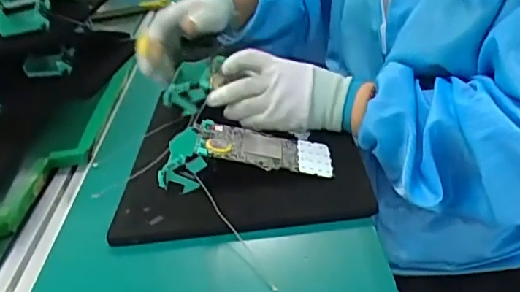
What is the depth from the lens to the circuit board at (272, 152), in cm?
52.8
